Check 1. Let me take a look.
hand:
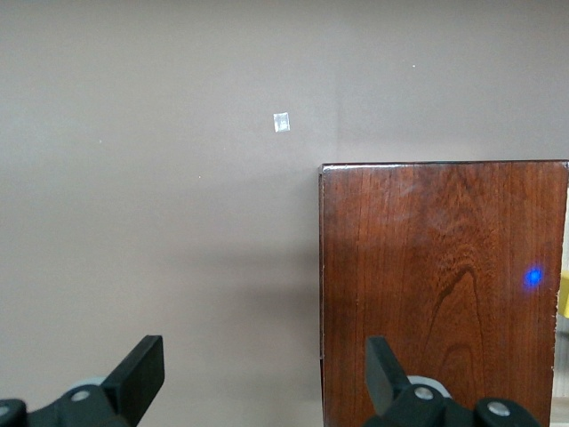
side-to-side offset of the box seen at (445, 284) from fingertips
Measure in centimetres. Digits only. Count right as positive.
18.2
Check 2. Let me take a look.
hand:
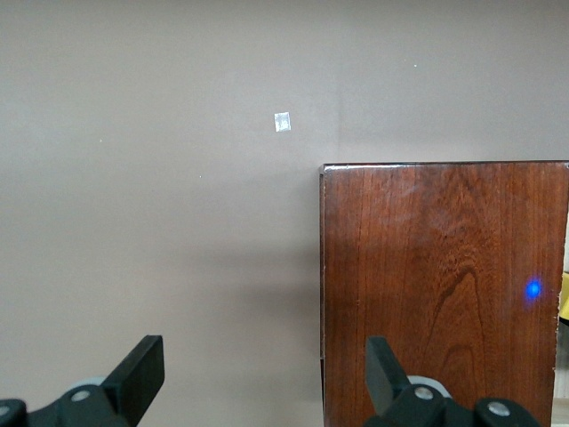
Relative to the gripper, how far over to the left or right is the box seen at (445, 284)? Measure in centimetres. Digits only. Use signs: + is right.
18.3
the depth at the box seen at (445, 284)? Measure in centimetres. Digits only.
37.4
